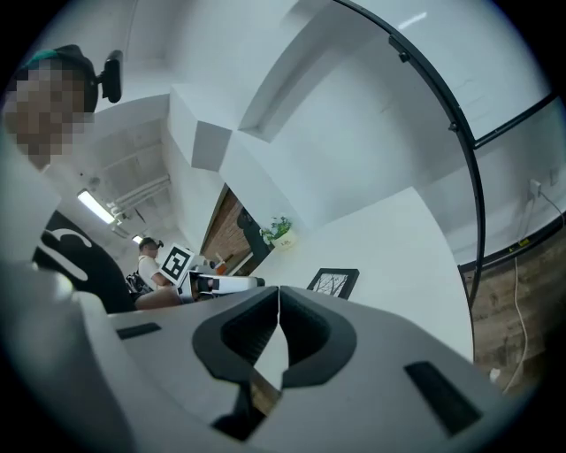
Q: Estimate the camera's range to point column 207, row 189. Give it in centimetres. Return JSON.
A: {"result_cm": 136.8}
Q: distance point column 310, row 241 and point column 300, row 218
Give it in centimetres. Return JSON.
A: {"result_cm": 16.6}
Q: How far is point column 256, row 231 from me, looking through this camera? Give it in centimetres. Return JSON.
A: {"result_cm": 112.7}
Q: Please give distance of point column 251, row 307 from point column 207, row 189. Give it in centimetres. Return JSON.
A: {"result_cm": 159.0}
Q: Is point column 300, row 218 or point column 310, row 241 the nearer one? Return JSON.
A: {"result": "point column 310, row 241"}
Q: Who is nearer to the camera, point column 250, row 227 or point column 251, row 307? Return JSON.
A: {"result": "point column 251, row 307"}
Q: How far is it from point column 250, row 227 over to point column 256, row 231? Give it in centimetres. Return JSON.
A: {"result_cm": 10.5}
